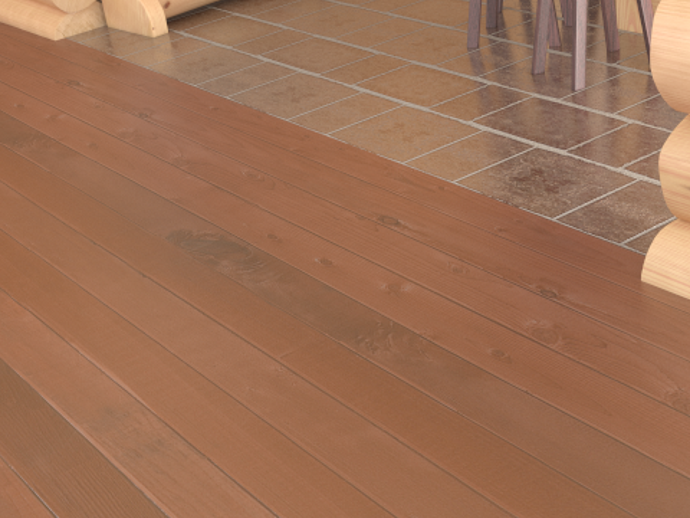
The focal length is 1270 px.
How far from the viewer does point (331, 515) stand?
2.98 metres

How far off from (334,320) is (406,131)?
154cm

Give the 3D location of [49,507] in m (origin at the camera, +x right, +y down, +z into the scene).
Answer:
(-0.74, 0.62, 3.16)

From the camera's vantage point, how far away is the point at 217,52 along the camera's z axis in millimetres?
6589

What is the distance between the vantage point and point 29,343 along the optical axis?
3969 millimetres

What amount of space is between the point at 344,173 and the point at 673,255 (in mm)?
1533

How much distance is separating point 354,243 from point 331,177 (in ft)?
2.03

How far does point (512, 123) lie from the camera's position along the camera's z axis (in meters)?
5.10

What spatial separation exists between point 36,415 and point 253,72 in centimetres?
297

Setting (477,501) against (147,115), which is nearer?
(477,501)

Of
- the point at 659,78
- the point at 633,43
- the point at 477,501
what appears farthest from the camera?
the point at 633,43

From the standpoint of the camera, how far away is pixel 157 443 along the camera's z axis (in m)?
3.35

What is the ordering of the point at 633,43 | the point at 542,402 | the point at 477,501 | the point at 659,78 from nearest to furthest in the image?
1. the point at 477,501
2. the point at 542,402
3. the point at 659,78
4. the point at 633,43

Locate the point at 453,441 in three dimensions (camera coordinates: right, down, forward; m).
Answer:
(0.27, 0.45, 3.18)

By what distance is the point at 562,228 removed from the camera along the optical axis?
13.7 feet

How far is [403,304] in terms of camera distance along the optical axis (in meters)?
3.86

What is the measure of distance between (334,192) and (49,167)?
4.55 ft

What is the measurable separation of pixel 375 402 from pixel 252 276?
93 cm

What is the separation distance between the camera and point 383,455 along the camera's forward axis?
317 centimetres

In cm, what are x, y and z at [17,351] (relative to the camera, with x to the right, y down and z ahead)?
(-101, 29, 393)

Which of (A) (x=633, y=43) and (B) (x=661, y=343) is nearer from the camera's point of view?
(B) (x=661, y=343)

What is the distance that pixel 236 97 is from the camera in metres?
5.88
